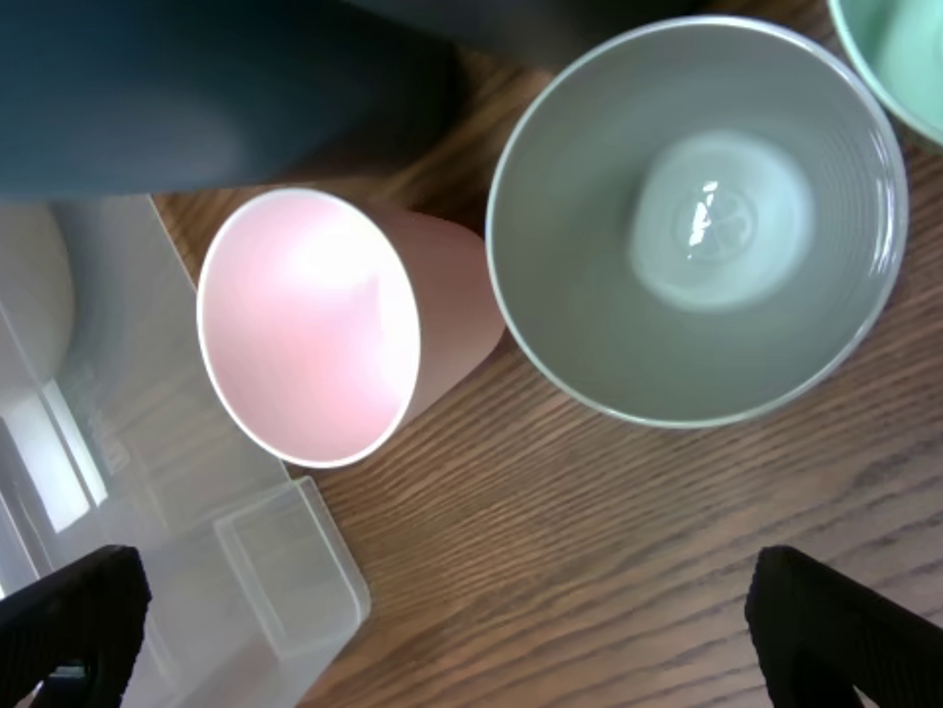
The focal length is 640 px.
Answer true or false: the pale cup @ column 700, row 219 is to the left of the pink cup @ column 317, row 325.
Answer: false
Suppose the pink cup @ column 317, row 325 and the pale cup @ column 700, row 219 switched positions. On which side of the pale cup @ column 700, row 219 would the pink cup @ column 317, row 325 then be, left or right?
Answer: right
